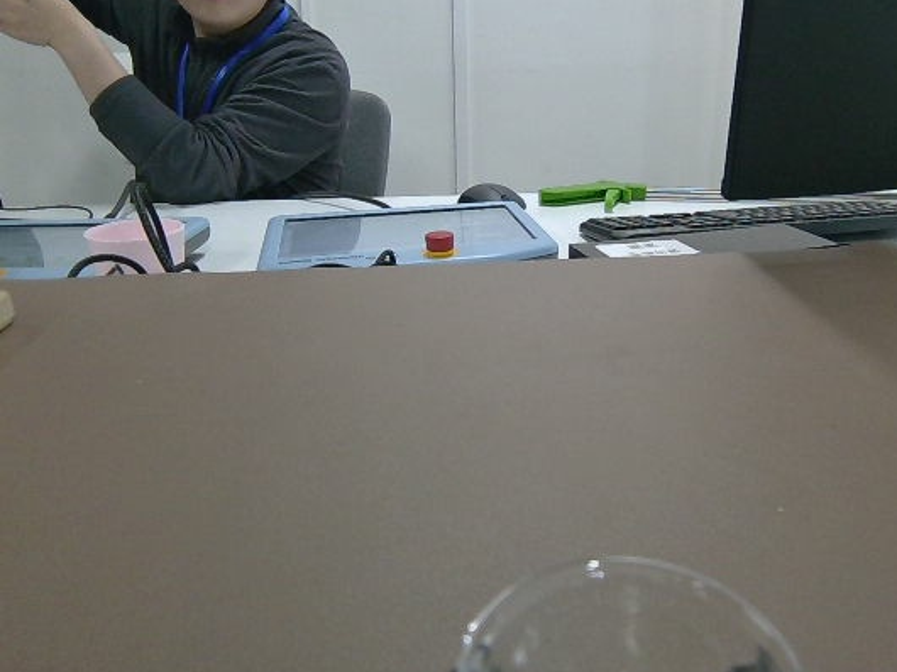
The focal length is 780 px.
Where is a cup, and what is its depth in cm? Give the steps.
Position in the image: (606, 620)
Edges: (473, 622), (769, 622)
Apparent size = 769 - 473 = 296 px
Real size ~ 7.7 cm
Distance from the camera = focal length * real size / apparent size = 780 * 7.7 / 296 = 20.3 cm
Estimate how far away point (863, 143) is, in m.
0.584
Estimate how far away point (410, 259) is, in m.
0.756
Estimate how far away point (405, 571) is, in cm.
22.4
